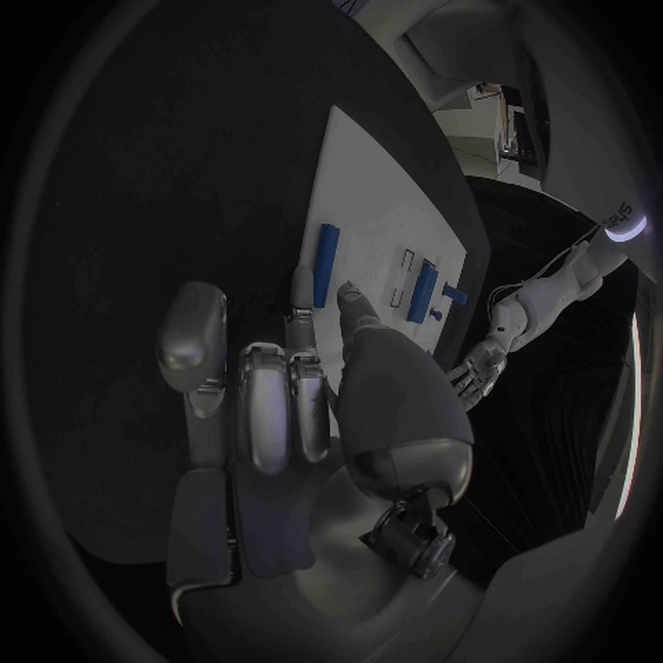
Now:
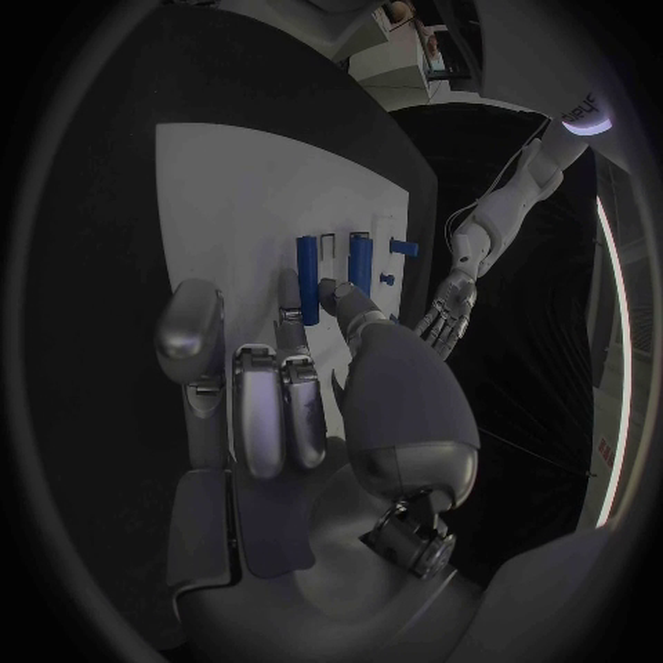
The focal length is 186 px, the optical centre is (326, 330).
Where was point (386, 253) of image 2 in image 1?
[439, 293]
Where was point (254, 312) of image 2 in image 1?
[348, 278]
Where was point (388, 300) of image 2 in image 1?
[429, 332]
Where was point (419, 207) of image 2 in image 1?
[471, 269]
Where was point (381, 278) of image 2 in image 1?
[431, 312]
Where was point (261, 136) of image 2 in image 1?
[385, 155]
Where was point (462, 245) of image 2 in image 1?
[501, 315]
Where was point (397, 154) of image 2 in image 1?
[465, 214]
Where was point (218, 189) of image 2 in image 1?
[354, 176]
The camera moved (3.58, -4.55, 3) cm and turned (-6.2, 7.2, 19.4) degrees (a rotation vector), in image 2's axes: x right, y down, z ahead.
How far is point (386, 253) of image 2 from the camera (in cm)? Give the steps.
Same point in image 1: (439, 293)
Lens distortion: too large to triangulate
Depth: about 27.1 cm
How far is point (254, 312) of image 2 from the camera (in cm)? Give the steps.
Same point in image 1: (348, 278)
Lens distortion: too large to triangulate
Depth: about 13.2 cm
